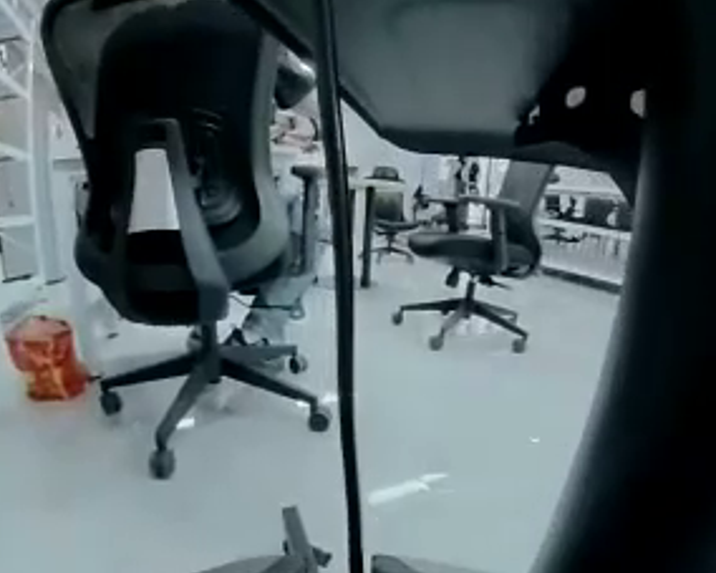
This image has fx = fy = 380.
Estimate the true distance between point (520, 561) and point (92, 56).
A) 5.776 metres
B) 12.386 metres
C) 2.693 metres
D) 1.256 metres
D
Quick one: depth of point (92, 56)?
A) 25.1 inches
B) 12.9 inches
A
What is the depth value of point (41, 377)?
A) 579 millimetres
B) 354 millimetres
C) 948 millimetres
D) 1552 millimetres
C
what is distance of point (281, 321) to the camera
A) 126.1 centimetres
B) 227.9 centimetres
A
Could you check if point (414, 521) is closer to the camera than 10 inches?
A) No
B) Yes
A
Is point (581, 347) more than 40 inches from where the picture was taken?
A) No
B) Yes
B
